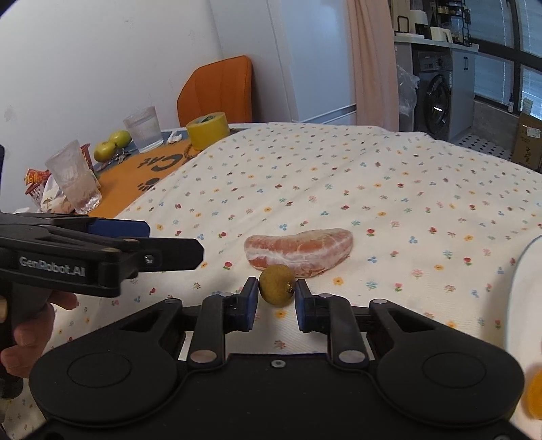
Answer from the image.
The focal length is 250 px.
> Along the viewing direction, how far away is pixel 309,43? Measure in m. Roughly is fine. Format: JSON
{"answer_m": 0.75}
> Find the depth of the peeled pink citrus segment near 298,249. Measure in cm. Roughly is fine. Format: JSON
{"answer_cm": 18}
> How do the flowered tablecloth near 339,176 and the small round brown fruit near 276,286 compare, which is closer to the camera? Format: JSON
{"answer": "small round brown fruit"}
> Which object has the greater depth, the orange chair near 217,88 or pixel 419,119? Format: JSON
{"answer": "pixel 419,119"}
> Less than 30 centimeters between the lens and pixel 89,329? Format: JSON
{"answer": true}
